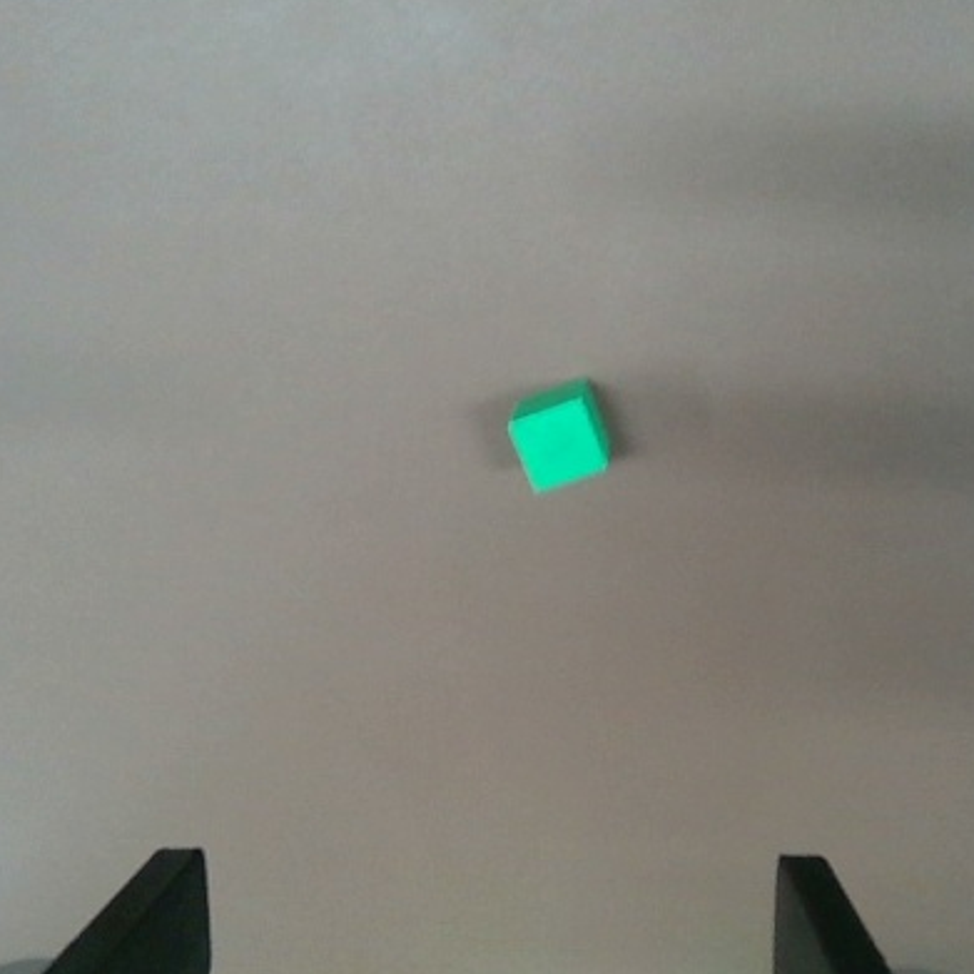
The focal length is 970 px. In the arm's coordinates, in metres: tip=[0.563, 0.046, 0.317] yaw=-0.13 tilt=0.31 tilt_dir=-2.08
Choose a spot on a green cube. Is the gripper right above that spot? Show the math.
Green cube: at (556, 427)
Going straight down, the gripper lands at: (605, 456)
Gap right in the picture ≈ -0.021 m
Gap up in the picture ≈ 0.012 m
Picture right, in the arm's axes = (cos(yaw), sin(yaw)) = (cos(-0.13), sin(-0.13)) = (0.992, -0.130)
Picture up, in the arm's axes = (-sin(yaw), cos(yaw)) = (0.130, 0.992)
Move = gap right × picture right + gap up × picture up = -0.021 × (0.992, -0.130) + 0.012 × (0.130, 0.992) = (-0.019, 0.015) m
New position = tip + move = (0.563, 0.046) + (-0.019, 0.015) = (0.544, 0.061) m
Length of the move = √((-0.019)² + 0.015²) = 0.024 m
Lined up (within 0.02 m)? 0.024 ≥ 0.02, so no
